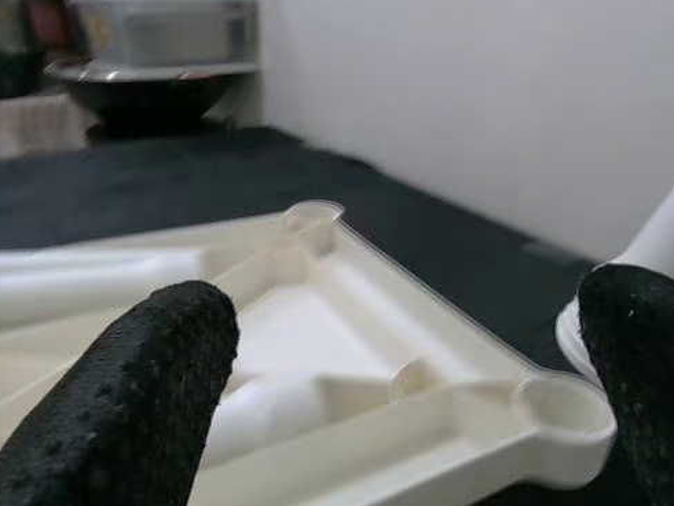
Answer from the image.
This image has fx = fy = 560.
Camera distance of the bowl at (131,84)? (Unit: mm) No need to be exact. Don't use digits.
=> Nine hundred four millimetres
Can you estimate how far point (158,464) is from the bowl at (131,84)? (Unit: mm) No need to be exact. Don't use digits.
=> Nine hundred thirty-one millimetres
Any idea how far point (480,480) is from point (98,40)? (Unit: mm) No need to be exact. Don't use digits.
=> Nine hundred sixty-four millimetres
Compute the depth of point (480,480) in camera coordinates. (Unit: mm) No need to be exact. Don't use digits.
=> Two hundred forty-nine millimetres
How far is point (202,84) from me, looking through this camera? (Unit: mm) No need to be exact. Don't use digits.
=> Nine hundred fifty millimetres
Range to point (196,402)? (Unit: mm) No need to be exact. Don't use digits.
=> Eighty-three millimetres
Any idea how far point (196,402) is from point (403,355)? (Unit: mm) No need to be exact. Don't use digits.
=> Two hundred eighty-seven millimetres
